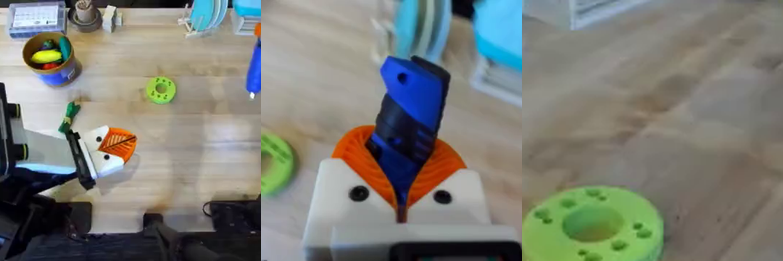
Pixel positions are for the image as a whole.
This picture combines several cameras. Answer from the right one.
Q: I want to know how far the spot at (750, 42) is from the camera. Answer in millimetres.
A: Approximately 726 mm.
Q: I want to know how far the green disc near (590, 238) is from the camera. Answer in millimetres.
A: Approximately 421 mm.
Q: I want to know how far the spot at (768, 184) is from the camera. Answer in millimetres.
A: Approximately 481 mm.
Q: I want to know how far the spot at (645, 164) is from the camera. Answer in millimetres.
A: Approximately 507 mm.
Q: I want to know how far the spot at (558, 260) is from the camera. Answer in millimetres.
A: Approximately 385 mm.
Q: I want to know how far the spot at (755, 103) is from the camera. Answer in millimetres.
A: Approximately 599 mm.
